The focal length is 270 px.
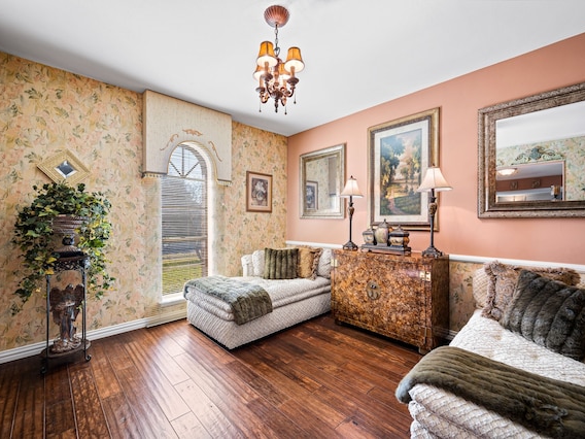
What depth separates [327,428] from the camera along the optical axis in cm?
164

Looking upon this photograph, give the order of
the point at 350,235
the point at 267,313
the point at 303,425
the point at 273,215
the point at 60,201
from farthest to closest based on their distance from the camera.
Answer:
the point at 273,215
the point at 350,235
the point at 267,313
the point at 60,201
the point at 303,425

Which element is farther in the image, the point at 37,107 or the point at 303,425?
the point at 37,107

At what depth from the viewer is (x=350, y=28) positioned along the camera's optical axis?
2085 millimetres

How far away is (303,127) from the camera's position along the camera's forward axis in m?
4.30

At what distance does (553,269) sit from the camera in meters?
2.15

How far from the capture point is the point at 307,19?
1970 mm

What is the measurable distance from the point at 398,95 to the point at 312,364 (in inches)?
121

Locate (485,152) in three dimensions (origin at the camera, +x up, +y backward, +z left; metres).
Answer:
(0.65, -2.62, -1.85)

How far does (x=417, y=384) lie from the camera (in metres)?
1.31

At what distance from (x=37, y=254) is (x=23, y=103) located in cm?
143

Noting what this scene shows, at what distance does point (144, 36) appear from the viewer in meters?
2.14

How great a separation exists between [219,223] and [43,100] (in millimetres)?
2213

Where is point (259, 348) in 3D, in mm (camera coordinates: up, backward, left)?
(-1288, -2648, 338)

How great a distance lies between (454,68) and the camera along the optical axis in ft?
8.73

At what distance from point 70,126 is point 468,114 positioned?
4.02 meters

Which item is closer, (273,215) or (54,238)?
(54,238)

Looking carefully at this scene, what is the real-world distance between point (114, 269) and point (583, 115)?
453 cm

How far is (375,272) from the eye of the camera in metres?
2.90

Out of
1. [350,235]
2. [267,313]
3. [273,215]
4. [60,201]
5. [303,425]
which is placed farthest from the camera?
[273,215]

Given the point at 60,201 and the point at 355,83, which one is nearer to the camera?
the point at 60,201

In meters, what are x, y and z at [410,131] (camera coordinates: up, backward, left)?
(1.02, -3.14, -1.36)

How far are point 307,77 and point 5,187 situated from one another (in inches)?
118
